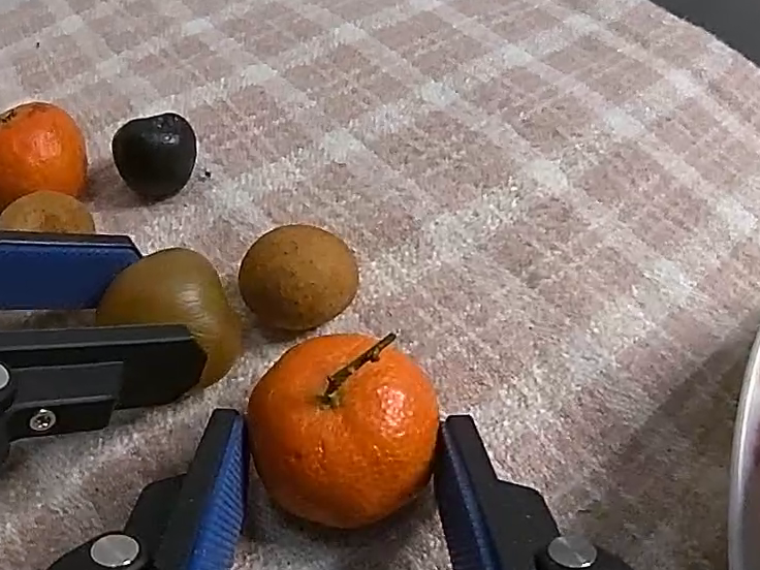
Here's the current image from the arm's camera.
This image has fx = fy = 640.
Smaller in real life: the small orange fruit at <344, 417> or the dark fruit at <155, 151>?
dark fruit
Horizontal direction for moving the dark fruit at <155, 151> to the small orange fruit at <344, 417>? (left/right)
right
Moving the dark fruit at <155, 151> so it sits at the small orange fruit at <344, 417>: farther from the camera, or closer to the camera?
closer
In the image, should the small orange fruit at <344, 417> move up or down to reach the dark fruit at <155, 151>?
up
